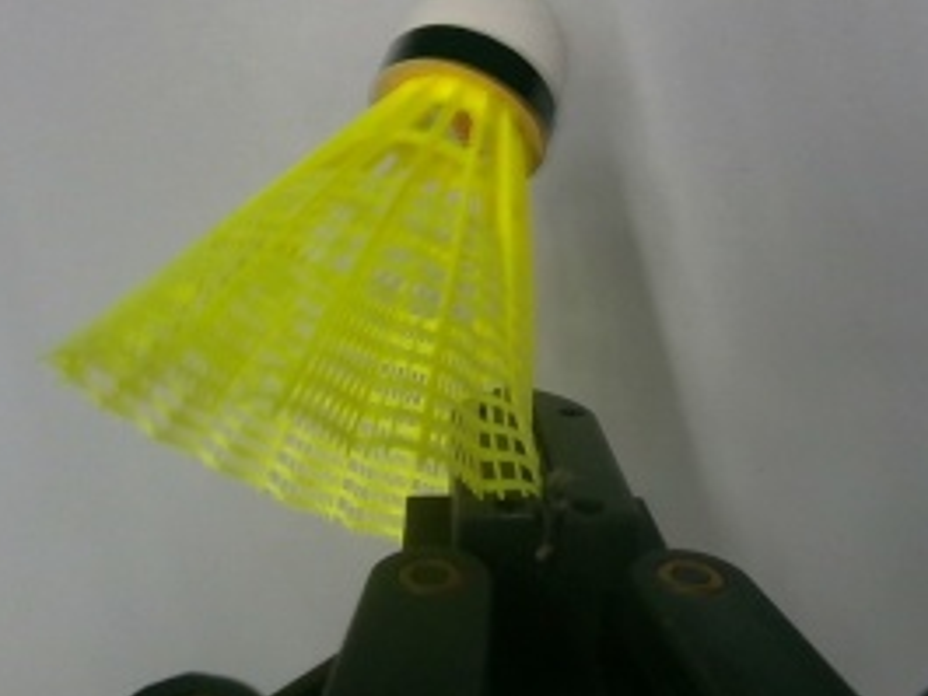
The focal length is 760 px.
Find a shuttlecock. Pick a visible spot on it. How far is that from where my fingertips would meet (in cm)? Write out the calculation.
Where the fingertips would meet: pixel (500, 459), depth: about 11.2 cm
Shuttlecock: pixel (313, 354), depth: about 9.0 cm
Forward = object depth - fingertip depth = 9.0 - 11.2 = -2.2 cm
Right of the fingertips: about -2.4 cm
Down from the fingertips: about -1.4 cm
Straight-line distance = sqrt(forward^2 + right^2 + down^2) = sqrt((-2.2)^2 + (-2.4)^2 + (-1.4)^2) = 3.5 cm
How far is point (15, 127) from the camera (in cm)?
17.8
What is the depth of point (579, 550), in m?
0.082
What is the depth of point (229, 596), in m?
0.173
